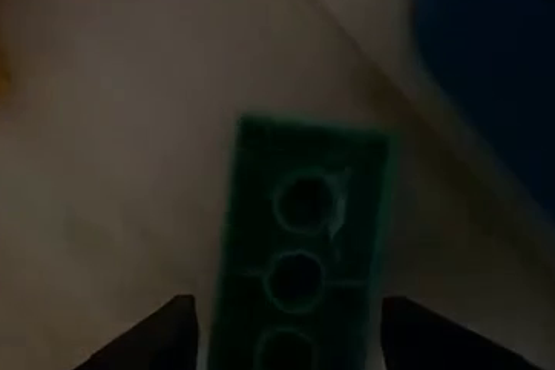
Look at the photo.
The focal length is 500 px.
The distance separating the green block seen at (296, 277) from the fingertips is 1.0 cm.
